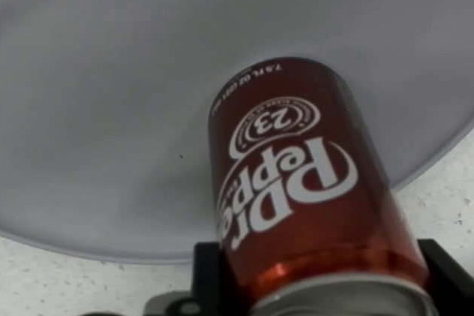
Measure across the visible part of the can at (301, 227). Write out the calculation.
Physical size ≈ 4.8 cm
Endpoints: (222, 247), (396, 205)
Size in the image = √((396 - 222)² + (247 - 205)²) = 179 px
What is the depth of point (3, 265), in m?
0.273
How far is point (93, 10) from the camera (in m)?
0.186
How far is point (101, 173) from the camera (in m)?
0.232
